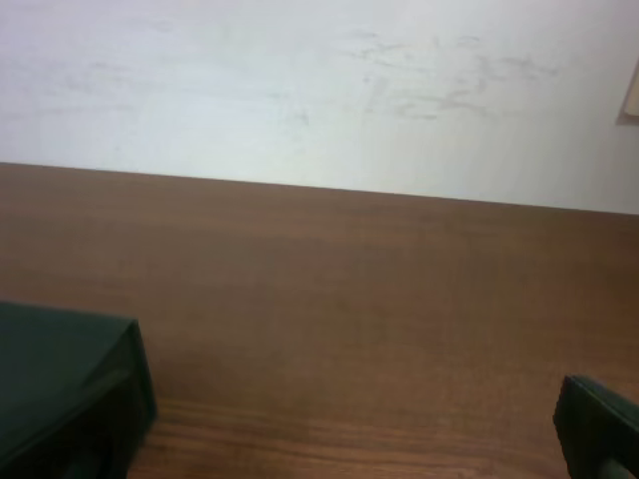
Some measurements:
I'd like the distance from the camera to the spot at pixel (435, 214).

Looks like 567mm.

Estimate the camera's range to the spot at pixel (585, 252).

Roughly 493mm from the viewpoint.

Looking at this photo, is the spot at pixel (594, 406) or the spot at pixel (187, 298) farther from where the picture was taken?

The spot at pixel (187, 298) is the farther one.

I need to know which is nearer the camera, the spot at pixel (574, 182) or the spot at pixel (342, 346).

It looks like the spot at pixel (342, 346) is nearer.

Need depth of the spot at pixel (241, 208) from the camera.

Depth: 559mm.

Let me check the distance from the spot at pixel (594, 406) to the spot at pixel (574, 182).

The distance is about 597mm.

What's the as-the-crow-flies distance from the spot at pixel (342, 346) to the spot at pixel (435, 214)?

approx 285mm

